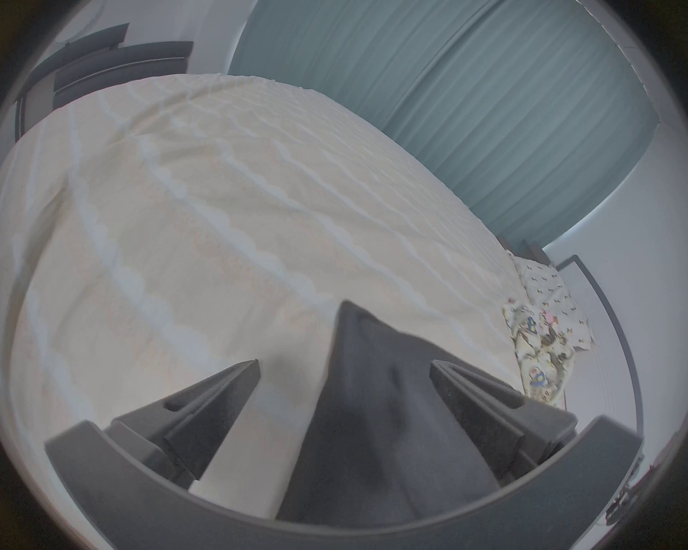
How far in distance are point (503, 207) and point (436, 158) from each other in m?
0.652

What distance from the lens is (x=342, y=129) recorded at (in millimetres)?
463

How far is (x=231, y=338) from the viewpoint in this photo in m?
0.095

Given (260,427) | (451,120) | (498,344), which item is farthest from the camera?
(451,120)

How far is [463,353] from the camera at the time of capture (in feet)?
0.639

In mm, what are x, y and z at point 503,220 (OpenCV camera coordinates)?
(1297, -443, 1184)

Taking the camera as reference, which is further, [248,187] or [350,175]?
[350,175]

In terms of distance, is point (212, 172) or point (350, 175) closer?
point (212, 172)

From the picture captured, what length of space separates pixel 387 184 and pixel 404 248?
0.617ft

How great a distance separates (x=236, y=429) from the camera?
71 mm

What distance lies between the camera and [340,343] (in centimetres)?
12.0

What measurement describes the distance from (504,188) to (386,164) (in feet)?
4.161

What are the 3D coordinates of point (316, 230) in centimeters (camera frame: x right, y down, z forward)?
(-2.6, -4.3, 17.4)

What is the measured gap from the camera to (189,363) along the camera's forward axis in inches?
2.99

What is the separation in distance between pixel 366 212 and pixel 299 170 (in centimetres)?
10.4

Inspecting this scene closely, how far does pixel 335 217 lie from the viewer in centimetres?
20.0

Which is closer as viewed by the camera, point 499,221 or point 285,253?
point 285,253

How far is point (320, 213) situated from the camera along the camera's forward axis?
191mm

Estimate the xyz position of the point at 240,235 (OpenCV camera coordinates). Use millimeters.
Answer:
(-80, -31, 131)

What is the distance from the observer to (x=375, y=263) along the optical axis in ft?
0.630

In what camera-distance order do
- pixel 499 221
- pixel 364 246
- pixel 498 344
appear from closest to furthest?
pixel 364 246 → pixel 498 344 → pixel 499 221

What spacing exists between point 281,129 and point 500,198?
1573 millimetres

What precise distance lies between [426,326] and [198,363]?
7.70 inches
